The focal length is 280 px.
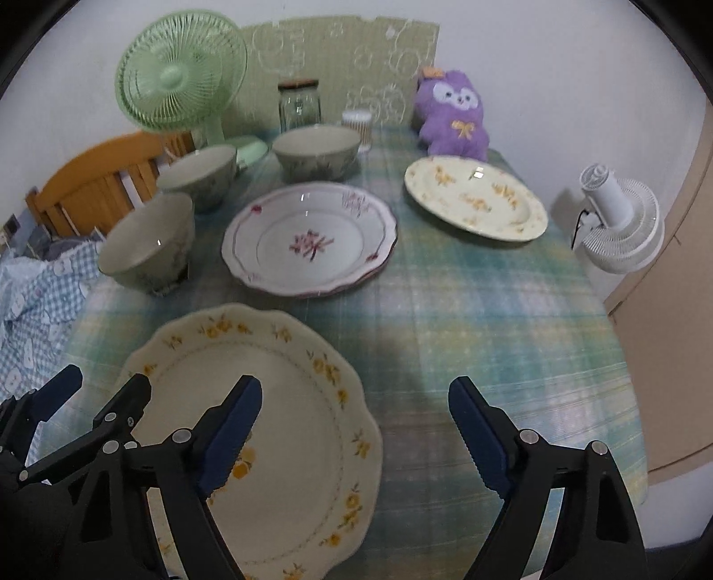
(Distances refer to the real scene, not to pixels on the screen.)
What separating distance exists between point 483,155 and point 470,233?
9.20 inches

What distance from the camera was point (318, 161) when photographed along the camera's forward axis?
299 mm

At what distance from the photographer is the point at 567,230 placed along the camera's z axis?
688 millimetres

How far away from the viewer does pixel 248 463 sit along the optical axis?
0.157 meters

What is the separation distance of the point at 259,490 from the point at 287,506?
2.3 centimetres

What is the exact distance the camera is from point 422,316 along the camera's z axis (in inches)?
9.34

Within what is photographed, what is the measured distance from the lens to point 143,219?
0.241 metres

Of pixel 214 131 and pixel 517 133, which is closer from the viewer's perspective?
pixel 214 131

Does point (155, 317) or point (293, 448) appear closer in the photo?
point (293, 448)

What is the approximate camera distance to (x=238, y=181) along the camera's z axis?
15.27 inches

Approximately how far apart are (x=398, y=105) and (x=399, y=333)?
512 millimetres

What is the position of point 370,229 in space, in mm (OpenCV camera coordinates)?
(16, -80, 279)

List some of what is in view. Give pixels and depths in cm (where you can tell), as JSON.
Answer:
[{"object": "small cup", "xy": [357, 123], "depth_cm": 39.2}, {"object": "white fan", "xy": [620, 223]}]

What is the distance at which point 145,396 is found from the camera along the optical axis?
7.8 centimetres

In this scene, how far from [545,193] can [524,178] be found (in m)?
0.097

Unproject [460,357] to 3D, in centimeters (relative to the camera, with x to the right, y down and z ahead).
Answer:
(8.7, 4.2, 21.5)

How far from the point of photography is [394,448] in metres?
0.174

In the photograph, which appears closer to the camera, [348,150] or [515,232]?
[515,232]
